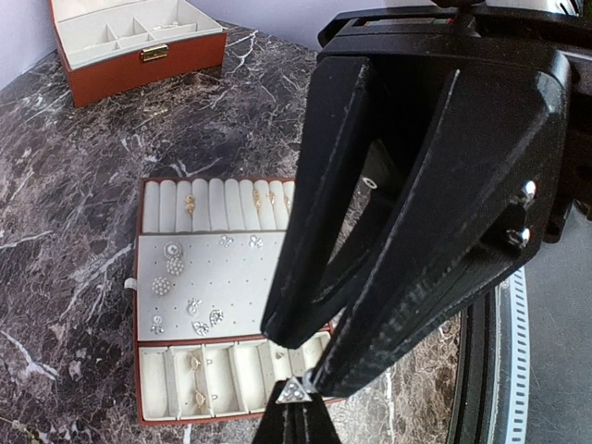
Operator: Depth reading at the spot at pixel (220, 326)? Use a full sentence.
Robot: Relative to the camera, the spot at pixel (220, 326) sits at a depth of 22.4 cm.
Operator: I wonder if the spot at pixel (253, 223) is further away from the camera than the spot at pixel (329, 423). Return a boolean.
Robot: True
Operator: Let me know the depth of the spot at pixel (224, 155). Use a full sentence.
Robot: From the lens, the spot at pixel (224, 155) is about 34.4 cm away.
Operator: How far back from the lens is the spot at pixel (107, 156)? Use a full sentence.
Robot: The spot at pixel (107, 156) is at a depth of 30.5 cm.
